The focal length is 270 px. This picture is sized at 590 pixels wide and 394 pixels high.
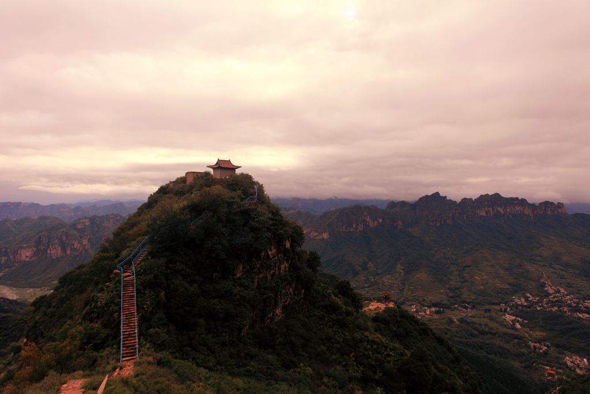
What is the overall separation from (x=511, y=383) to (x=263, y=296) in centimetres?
8899

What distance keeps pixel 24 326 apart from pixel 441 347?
83590mm

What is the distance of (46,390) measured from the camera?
16891mm

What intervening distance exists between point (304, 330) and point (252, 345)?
9.82 meters

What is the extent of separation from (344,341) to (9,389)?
35.9 m

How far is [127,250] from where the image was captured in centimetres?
3241

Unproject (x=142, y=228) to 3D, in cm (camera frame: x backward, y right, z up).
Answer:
(-4109, -2316, -471)

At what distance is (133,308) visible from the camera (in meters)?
25.2

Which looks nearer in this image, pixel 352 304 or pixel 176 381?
pixel 176 381

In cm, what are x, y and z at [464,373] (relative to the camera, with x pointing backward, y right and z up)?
(-5297, 3311, -3440)

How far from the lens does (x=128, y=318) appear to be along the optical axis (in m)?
24.2

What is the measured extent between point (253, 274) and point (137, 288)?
13752 millimetres

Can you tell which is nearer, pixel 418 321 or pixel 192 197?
pixel 192 197

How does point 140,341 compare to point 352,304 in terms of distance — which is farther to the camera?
point 352,304

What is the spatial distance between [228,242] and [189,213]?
929cm

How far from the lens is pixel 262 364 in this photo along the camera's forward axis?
2961 cm

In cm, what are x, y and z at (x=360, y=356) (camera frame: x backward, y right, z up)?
(-3866, 940, -2273)

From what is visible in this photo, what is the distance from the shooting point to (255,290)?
34969 mm

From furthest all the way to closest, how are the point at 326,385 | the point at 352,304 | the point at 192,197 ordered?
the point at 352,304
the point at 192,197
the point at 326,385

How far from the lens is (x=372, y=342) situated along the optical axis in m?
43.3

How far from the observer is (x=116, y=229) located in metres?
54.0

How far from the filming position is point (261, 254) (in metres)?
37.8

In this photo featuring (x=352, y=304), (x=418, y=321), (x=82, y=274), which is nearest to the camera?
(x=82, y=274)
